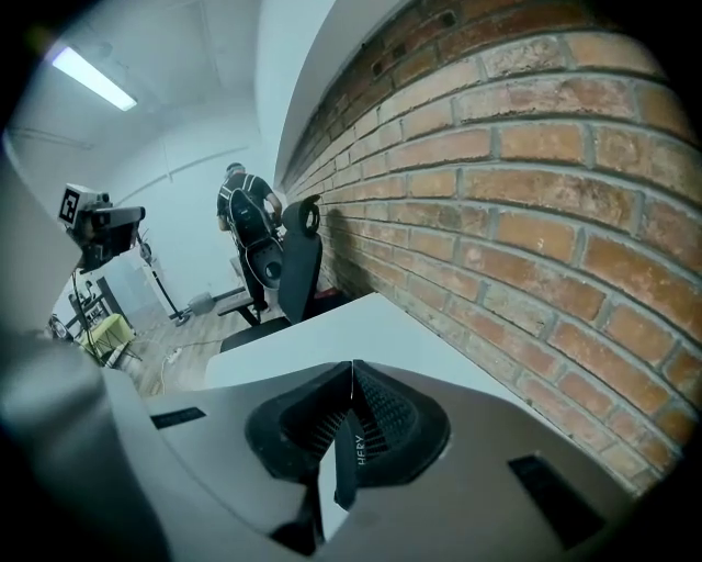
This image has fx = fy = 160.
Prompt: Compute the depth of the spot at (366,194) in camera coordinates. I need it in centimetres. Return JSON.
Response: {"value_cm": 45.5}

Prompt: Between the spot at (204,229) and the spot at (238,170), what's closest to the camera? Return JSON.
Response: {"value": "spot at (238,170)"}

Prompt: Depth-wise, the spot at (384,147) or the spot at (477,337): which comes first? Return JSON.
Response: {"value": "spot at (477,337)"}

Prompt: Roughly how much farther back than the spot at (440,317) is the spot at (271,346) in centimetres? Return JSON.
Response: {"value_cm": 7.3}

